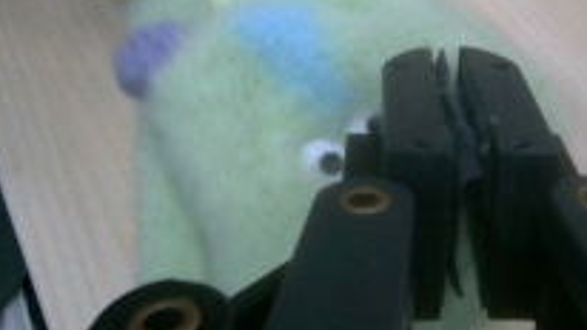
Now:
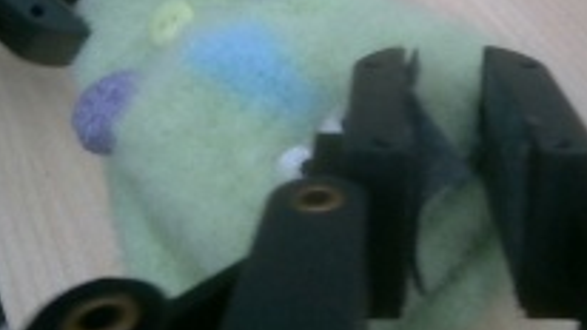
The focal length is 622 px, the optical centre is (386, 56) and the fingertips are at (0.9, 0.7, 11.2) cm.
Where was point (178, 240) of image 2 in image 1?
[191, 201]
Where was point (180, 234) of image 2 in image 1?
[194, 196]
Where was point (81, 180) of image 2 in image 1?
[103, 149]
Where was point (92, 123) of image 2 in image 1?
[133, 68]
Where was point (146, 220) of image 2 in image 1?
[165, 173]
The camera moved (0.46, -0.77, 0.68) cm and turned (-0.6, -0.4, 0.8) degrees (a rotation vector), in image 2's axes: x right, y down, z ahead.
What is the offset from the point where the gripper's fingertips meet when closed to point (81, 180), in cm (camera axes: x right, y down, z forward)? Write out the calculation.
Match in image 1: (103, 149)
Lens distortion: small
Without the rotation = (103, 149) rotated by (0.6, 0.4, -0.8) degrees = (110, 146)
Disparity in y = 146 - 180 = -34 px
Pixels from centre = 146 - 56 = 90 px
Depth = (focal length · move down - pixels from centre · move ahead) / disparity = (622 · (-0.77) - 90 · 0.68) / (-34) = (-478.94 - 61.2) / (-34) = -540.14 / (-34) = 15.9 cm
Right of the camera = (x - centre x) · depth / focal length = (81 - 386) · 15.9 / 622 = -7.8 cm
Down from the camera = (y - centre y) · depth / focal length = (180 - 56) · 15.9 / 622 = 3.2 cm
From the fingertips = (right, down, depth) - fingertips = (-7.8, 3.2, 15.9) - (0.9, 0.7, 11.2) = (-8.7, 2.5, 4.7) cm
Is that point where the fingertips would close? no
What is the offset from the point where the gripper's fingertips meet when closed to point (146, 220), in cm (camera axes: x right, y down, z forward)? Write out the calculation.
Match in image 1: (165, 173)
Lens distortion: small
Without the rotation = (165, 173) rotated by (0.6, 0.4, -0.8) degrees = (172, 169)
Disparity in y = 169 - 220 = -51 px
Pixels from centre = 169 - 56 = 113 px
Depth = (focal length · move down - pixels from centre · move ahead) / disparity = (622 · (-0.77) - 113 · 0.68) / (-51) = (-478.94 - 76.84) / (-51) = -555.78 / (-51) = 10.9 cm
Right of the camera = (x - centre x) · depth / focal length = (146 - 386) · 10.9 / 622 = -4.2 cm
Down from the camera = (y - centre y) · depth / focal length = (220 - 56) · 10.9 / 622 = 2.9 cm
From the fingertips = (right, down, depth) - fingertips = (-4.2, 2.9, 10.9) - (0.9, 0.7, 11.2) = (-5.1, 2.2, -0.3) cm
Is that point where the fingertips would close? no
